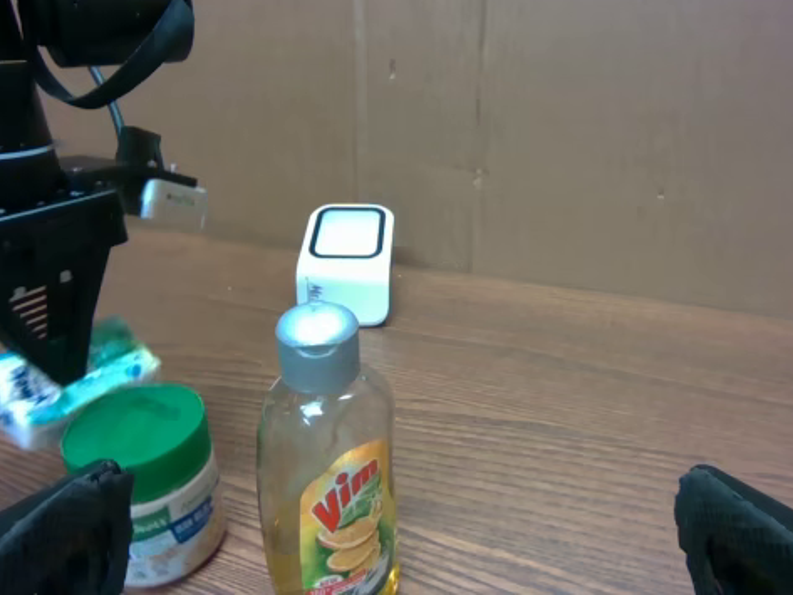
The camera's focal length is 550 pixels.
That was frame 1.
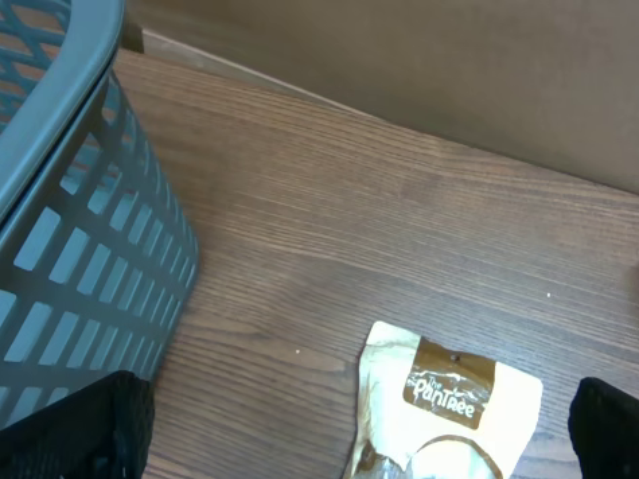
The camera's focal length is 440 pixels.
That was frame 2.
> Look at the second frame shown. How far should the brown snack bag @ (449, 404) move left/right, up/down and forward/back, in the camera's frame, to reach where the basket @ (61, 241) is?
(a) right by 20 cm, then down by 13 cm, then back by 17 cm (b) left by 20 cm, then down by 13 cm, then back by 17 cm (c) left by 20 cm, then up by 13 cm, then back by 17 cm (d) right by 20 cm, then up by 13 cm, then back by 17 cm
c
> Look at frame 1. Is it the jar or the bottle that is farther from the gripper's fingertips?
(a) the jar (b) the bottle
a
